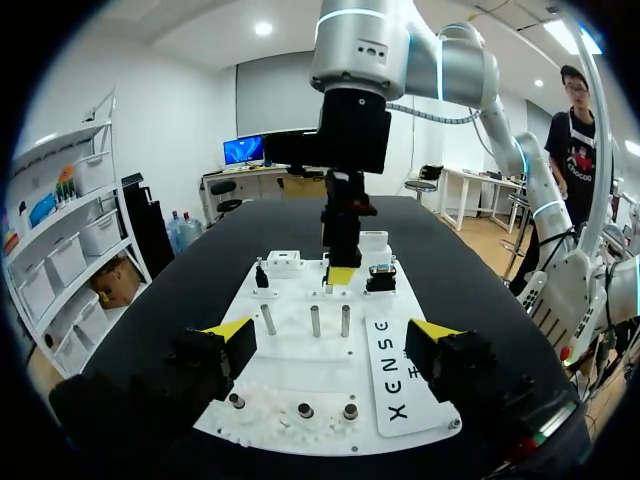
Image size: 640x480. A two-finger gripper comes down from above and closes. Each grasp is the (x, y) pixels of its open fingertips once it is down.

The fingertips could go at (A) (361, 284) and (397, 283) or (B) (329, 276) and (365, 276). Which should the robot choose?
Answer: A

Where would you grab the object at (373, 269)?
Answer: [[358, 286], [401, 285]]

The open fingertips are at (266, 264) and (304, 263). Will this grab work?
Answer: Yes

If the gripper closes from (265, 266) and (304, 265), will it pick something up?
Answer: Yes

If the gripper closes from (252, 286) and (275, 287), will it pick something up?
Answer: Yes

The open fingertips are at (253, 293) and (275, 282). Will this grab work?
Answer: Yes

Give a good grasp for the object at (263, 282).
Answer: [[249, 285], [279, 288]]

